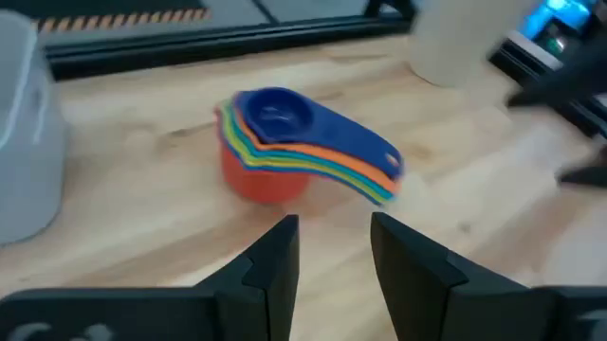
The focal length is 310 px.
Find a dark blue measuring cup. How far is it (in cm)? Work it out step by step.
Pixel: (285, 117)
Edges: (235, 104), (396, 149)
Apparent span = sqrt((396 - 235)**2 + (149 - 104)**2) = 167 px
Real span ~ 12.9 cm
Depth = focal length * real span / apparent span = 310 * 12.9 / 167 = 23.9 cm
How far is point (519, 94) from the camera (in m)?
0.193
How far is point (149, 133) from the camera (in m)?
0.282
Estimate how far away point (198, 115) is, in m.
0.309
